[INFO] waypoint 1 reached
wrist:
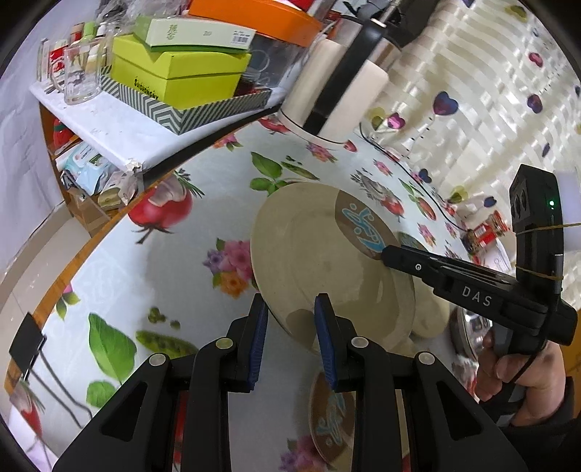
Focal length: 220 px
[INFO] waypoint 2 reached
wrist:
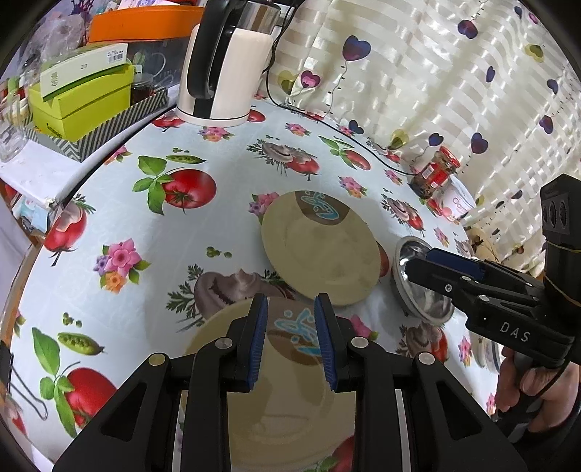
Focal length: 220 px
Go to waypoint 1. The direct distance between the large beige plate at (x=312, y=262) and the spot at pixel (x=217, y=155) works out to 17.4 centimetres.
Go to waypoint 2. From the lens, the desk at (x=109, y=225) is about 17.8 centimetres away.
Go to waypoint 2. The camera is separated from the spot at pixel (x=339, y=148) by 44.0 centimetres.
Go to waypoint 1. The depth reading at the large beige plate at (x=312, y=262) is 15.9 centimetres.
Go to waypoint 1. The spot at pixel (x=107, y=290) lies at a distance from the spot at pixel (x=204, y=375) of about 12.4 centimetres.
